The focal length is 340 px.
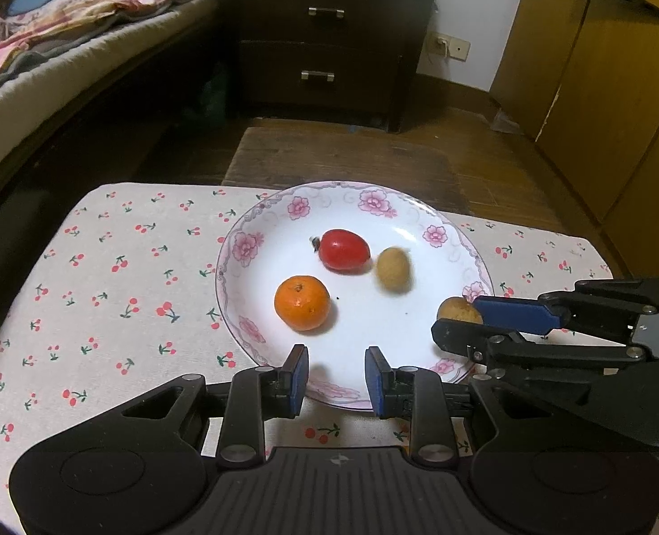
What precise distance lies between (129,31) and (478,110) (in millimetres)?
1355

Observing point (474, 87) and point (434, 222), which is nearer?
point (434, 222)

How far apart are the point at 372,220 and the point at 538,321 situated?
6.30 inches

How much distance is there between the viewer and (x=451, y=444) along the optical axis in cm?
6.0

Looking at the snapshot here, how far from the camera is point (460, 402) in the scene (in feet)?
0.287

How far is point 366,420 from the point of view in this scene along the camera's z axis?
182 mm

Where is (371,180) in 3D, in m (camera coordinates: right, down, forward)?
(0.046, -0.097, 0.362)

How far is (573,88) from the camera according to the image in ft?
2.249

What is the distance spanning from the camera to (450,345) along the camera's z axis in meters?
0.166

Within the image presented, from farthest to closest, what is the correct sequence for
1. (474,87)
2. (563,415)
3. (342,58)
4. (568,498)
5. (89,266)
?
1. (474,87)
2. (342,58)
3. (89,266)
4. (563,415)
5. (568,498)

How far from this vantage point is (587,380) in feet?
0.266

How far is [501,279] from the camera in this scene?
26.6 centimetres

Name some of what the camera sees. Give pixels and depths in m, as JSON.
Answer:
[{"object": "brownish fruit", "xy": [393, 268], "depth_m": 0.222}, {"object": "red tomato", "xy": [343, 250], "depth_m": 0.231}, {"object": "cherry-print cloth", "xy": [116, 289], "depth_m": 0.215}, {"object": "orange tangerine", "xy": [302, 304], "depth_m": 0.194}]

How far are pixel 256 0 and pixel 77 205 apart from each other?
75.2 cm

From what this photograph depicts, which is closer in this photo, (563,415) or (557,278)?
(563,415)

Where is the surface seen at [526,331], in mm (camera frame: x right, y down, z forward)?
(110, 35, 162)

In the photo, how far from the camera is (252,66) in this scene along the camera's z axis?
815 mm

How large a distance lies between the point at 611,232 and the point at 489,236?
63.2cm
